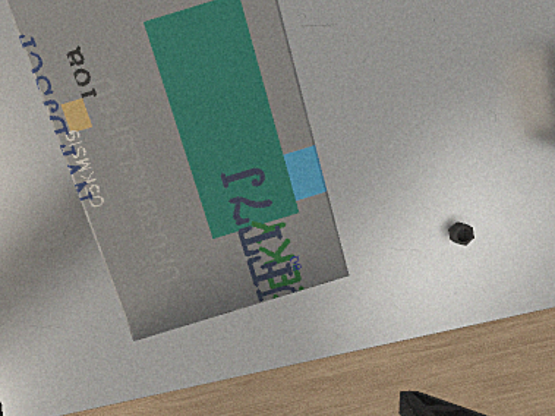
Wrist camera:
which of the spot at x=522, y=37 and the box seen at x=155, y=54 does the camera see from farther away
The spot at x=522, y=37
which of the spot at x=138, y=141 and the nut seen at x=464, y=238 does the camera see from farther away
The nut seen at x=464, y=238
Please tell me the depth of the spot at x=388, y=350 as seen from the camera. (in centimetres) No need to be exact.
129cm
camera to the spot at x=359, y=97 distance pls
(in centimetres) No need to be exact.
22cm
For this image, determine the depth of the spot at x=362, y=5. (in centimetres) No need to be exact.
21cm
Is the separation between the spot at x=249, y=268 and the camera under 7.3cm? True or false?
False
